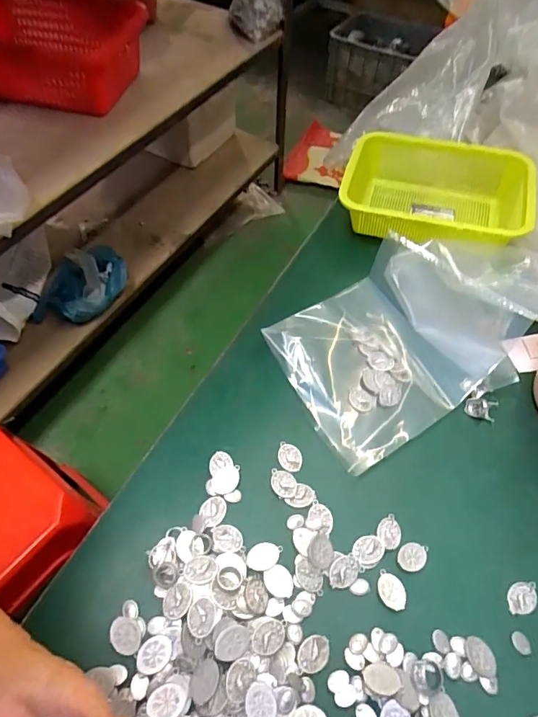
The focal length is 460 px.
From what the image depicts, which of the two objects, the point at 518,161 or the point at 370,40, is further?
the point at 370,40

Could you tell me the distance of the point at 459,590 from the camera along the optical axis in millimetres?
451

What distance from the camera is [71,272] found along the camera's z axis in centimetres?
129.6

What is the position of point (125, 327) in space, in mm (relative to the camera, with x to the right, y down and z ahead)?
(-470, -101, 1527)

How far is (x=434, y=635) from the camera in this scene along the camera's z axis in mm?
426

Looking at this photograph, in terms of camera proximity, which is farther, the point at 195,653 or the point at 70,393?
the point at 70,393

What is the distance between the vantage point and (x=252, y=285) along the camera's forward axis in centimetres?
163.2

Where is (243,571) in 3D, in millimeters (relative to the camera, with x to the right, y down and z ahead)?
(-24, 204, 443)

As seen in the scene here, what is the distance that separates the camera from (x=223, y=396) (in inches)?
22.21

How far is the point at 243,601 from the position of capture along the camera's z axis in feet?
1.398

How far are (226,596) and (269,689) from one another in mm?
81

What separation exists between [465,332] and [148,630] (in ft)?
1.651

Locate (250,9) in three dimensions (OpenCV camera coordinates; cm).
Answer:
(-4.4, -83.3, 111.0)

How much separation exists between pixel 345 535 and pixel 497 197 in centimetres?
57.9

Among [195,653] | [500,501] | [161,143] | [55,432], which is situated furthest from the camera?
[161,143]

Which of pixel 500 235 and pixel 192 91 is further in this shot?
pixel 192 91

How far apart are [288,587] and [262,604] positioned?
2.9 cm

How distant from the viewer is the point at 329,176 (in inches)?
69.14

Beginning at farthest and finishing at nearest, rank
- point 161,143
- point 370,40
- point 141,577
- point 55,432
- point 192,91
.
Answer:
point 370,40
point 161,143
point 55,432
point 192,91
point 141,577

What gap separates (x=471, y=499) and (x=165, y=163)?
148.1 centimetres

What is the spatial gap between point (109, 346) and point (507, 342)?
46.27 inches

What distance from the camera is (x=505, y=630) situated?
0.433 metres

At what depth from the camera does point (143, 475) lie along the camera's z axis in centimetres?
50.0
